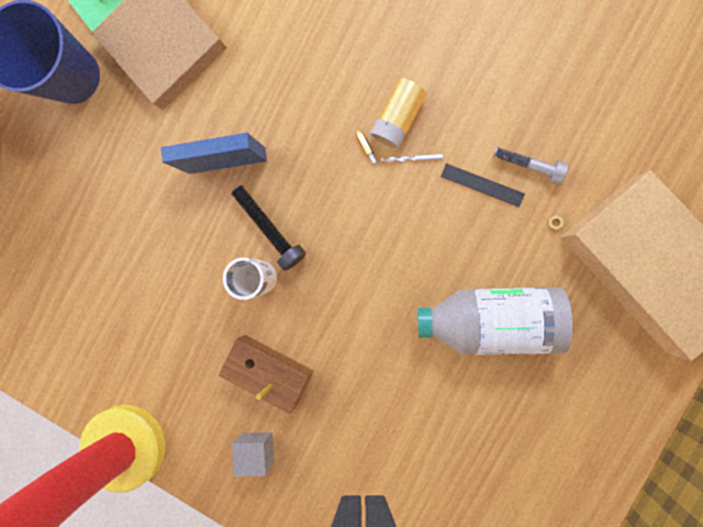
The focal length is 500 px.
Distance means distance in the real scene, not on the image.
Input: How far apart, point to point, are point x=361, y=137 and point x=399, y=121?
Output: 4.6 centimeters
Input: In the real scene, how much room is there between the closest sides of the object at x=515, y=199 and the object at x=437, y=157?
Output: 0.5 centimeters
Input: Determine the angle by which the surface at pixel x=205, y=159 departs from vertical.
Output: 2°
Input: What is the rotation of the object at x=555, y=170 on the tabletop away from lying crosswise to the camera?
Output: 20°
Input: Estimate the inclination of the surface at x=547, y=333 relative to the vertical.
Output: 74°
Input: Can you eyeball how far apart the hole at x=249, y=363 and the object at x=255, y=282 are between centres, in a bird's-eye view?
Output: 8.7 centimeters
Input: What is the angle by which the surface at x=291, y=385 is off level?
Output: 0°
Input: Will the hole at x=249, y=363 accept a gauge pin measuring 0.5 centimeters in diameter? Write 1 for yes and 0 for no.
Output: 1
